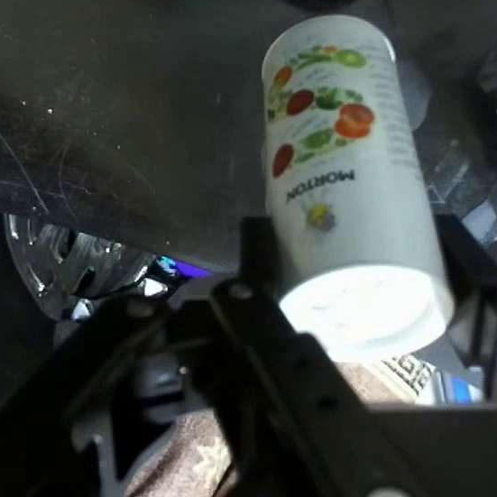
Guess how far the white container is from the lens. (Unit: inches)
Looks like 5.8 in.
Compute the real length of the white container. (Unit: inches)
Around 3.7 in long.
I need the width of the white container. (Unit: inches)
Around 1.5 in, I'd say.
